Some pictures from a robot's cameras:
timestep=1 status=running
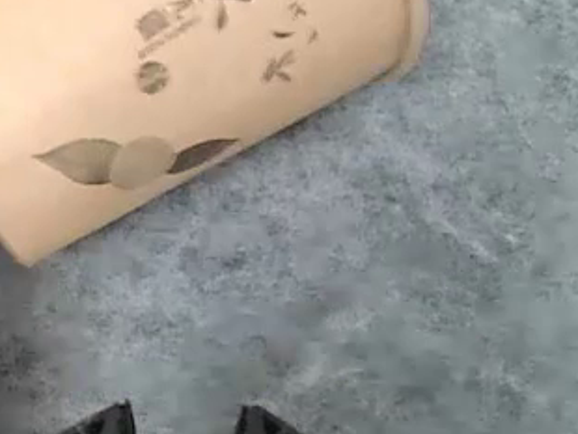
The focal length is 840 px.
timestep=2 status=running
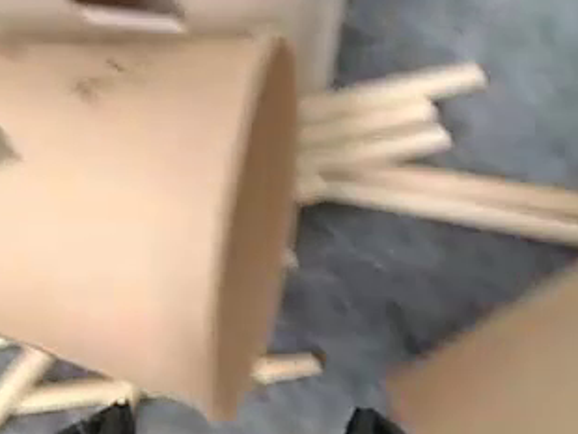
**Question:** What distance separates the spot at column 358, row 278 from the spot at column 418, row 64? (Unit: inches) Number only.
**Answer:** 2.2

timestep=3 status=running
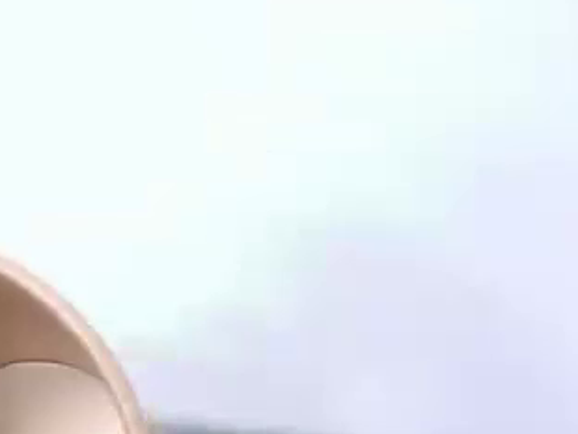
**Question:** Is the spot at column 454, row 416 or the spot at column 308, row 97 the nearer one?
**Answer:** spot at column 308, row 97

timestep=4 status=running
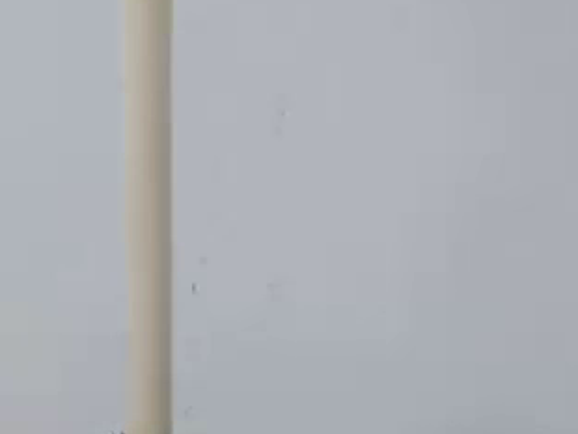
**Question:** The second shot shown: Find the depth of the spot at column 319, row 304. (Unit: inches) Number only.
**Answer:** 8.2

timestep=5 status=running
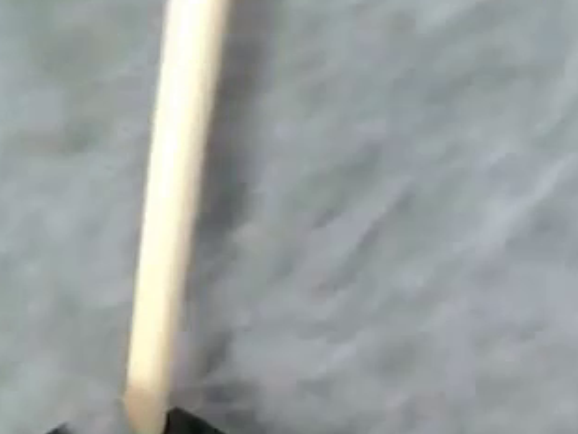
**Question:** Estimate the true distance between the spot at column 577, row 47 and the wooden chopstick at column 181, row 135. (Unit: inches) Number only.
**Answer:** 1.7

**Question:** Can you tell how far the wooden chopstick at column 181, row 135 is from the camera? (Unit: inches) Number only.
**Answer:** 3.9

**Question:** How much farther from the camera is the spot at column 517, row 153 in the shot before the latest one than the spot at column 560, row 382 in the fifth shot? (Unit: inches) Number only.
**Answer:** 5.6

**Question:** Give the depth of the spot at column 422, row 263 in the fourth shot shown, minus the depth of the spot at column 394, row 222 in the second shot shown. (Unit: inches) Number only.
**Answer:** 2.3

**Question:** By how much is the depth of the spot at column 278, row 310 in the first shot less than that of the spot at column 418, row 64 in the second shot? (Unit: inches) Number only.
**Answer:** 1.3

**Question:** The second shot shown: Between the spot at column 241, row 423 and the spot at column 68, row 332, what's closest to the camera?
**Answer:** spot at column 68, row 332

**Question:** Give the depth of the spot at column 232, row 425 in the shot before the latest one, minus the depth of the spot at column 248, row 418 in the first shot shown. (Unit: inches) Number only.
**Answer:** 7.1

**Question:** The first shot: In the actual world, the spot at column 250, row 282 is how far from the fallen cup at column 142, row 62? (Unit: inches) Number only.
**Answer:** 2.5

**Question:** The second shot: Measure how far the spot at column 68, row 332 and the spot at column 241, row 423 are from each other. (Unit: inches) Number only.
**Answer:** 2.8

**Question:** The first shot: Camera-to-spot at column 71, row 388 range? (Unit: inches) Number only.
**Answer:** 6.9

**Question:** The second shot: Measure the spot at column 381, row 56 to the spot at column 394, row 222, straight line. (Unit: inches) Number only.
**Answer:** 1.7

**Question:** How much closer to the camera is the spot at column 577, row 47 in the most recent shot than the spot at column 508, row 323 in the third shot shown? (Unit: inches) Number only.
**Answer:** 14.0

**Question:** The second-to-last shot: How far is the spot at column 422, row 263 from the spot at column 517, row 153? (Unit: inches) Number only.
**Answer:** 1.7

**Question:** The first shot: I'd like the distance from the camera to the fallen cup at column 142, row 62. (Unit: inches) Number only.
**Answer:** 5.6

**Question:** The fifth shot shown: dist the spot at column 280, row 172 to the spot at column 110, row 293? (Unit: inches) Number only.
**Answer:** 1.2

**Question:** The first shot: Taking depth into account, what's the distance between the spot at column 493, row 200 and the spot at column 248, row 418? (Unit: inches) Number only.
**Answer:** 3.9

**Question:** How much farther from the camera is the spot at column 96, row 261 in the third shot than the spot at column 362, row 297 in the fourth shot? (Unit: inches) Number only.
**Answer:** 6.2

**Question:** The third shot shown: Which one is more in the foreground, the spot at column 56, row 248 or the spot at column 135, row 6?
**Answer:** spot at column 135, row 6

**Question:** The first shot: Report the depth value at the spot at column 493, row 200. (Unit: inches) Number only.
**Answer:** 8.1

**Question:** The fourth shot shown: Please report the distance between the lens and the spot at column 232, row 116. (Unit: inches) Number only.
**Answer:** 10.7

